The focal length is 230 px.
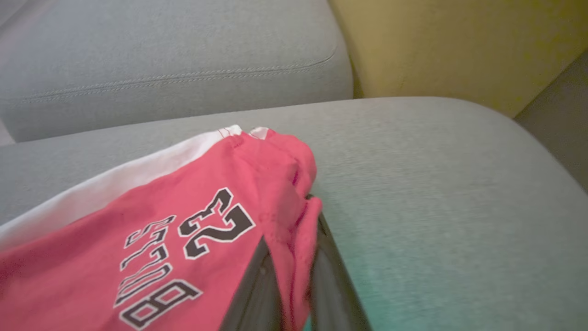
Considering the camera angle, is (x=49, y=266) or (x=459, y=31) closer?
(x=49, y=266)

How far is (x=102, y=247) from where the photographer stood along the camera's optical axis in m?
0.13

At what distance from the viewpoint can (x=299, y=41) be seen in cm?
32.4

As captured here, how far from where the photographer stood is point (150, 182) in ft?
0.51

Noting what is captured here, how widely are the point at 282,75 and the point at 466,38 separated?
0.765ft

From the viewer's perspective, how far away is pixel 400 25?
293 millimetres

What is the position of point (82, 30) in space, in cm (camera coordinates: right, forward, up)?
(-32.5, 32.8, 23.7)

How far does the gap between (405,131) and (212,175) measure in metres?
0.17

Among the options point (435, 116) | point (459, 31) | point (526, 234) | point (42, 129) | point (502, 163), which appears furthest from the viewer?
point (42, 129)

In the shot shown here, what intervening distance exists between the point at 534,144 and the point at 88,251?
371 millimetres

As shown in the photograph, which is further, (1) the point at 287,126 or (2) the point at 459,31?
(2) the point at 459,31

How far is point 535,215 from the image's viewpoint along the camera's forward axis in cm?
15.6

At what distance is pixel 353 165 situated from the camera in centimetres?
17.7

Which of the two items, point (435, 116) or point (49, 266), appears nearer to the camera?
point (49, 266)

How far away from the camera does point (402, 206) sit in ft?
0.51

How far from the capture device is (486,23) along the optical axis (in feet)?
0.83

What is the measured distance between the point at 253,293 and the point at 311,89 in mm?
320

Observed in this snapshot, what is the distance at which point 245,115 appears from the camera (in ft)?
0.76

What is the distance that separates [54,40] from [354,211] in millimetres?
506

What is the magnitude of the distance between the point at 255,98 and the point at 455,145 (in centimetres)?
24.8

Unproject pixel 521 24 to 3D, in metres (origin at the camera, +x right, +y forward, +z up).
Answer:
(0.274, 0.253, 0.193)

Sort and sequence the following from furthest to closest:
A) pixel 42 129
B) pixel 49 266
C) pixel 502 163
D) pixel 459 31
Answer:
pixel 42 129, pixel 459 31, pixel 502 163, pixel 49 266

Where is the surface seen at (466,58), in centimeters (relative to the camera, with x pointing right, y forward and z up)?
(22.8, 29.0, 16.6)
